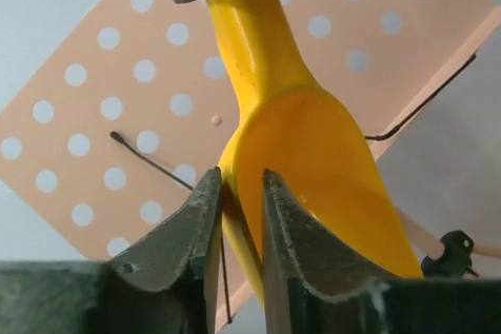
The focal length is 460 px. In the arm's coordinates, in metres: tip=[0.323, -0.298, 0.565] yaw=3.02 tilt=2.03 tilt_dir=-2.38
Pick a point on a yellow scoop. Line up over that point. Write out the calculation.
Yellow scoop: pixel (297, 137)
Where the gripper would land: (244, 179)
Gap right in the picture ~ 0.021 m
Gap up in the picture ~ 0.015 m
Picture right, in the arm's axes = (cos(yaw), sin(yaw)) = (cos(3.02), sin(3.02)) = (-0.993, 0.121)
Picture up, in the arm's axes = (-sin(yaw), cos(yaw)) = (-0.121, -0.993)
Move = gap right * picture right + gap up * picture up = 0.021 * (-0.993, 0.121) + 0.015 * (-0.121, -0.993) = (-0.023, -0.012) m
Goal = tip + move = (0.323, -0.298) + (-0.023, -0.012) = (0.300, -0.310) m
Length of the move = sqrt((-0.023)**2 + (-0.012)**2) = 0.026 m
Already lined up (within 0.02 m)? 0.026 >= 0.02, so no
